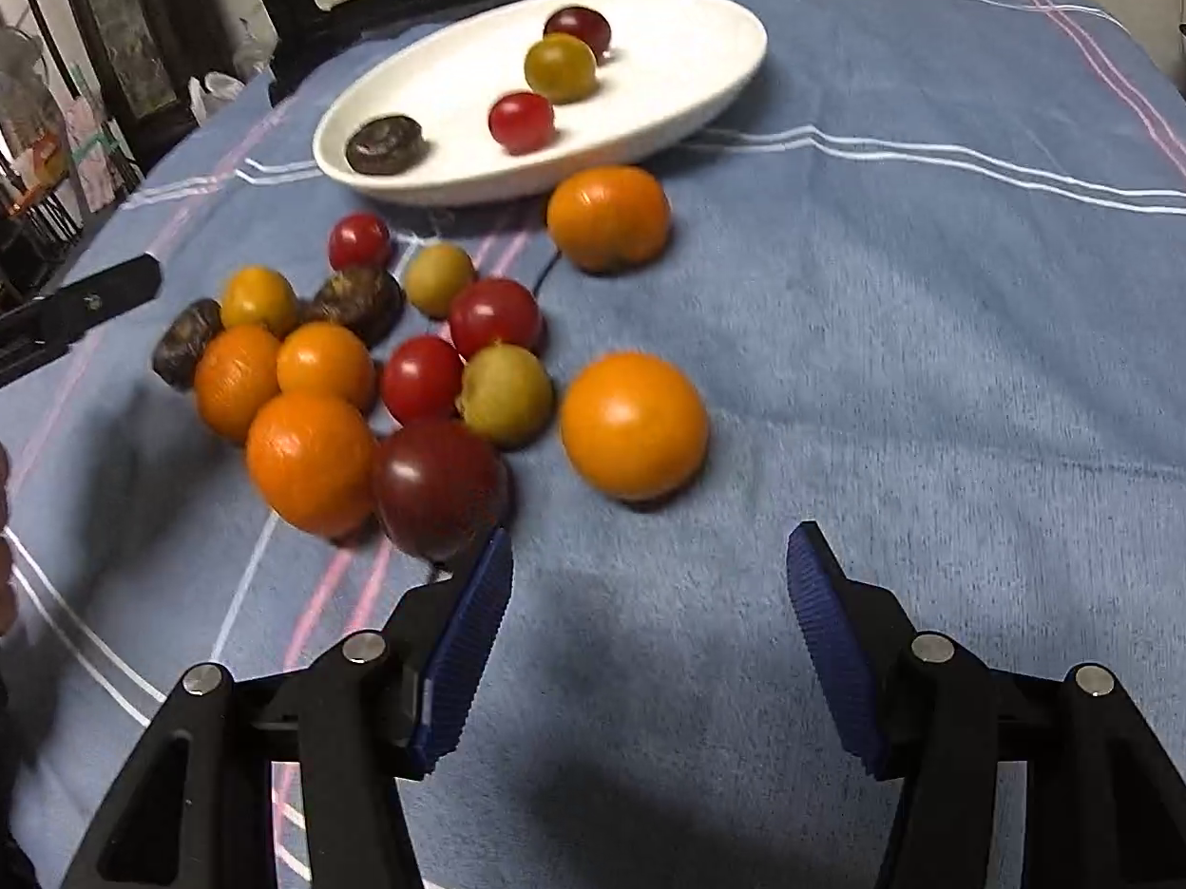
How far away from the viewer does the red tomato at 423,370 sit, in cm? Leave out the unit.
16.9
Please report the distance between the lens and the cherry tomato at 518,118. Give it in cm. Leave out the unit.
24.4
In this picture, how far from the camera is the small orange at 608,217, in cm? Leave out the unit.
18.8
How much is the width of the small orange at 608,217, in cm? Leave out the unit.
4.2
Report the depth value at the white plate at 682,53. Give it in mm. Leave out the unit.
306
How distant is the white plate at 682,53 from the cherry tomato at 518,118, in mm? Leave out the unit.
124
